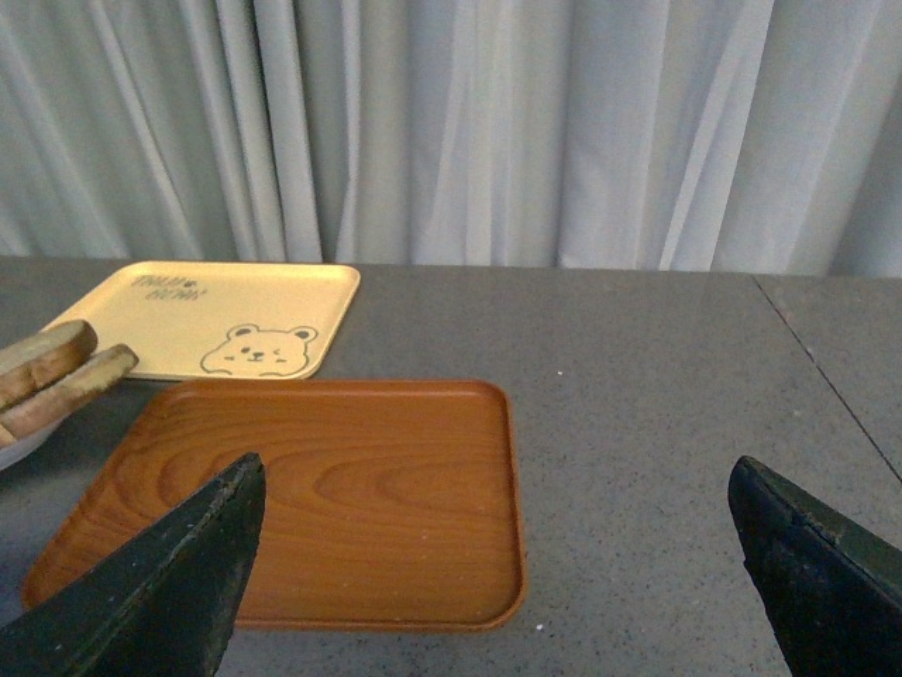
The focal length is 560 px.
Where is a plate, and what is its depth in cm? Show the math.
Pixel: (199, 320)
Edges: (57, 318), (339, 324)
Apparent size = √((339 − 57)² + (324 − 318)²) = 282 px
Actual size ≈ 32.1 cm
Distance from the camera = focal length × actual size ÷ apparent size = 560 × 32.1 ÷ 282 = 63.7 cm
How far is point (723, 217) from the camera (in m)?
0.639
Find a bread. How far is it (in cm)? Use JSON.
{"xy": [42, 358], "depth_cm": 38.4}
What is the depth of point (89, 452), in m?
0.442
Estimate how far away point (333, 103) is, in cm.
61.7
